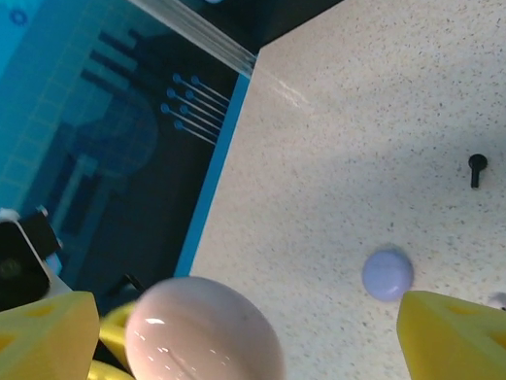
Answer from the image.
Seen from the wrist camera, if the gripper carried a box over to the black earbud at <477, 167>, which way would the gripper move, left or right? Right.
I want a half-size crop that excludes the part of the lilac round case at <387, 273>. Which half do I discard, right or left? Right.
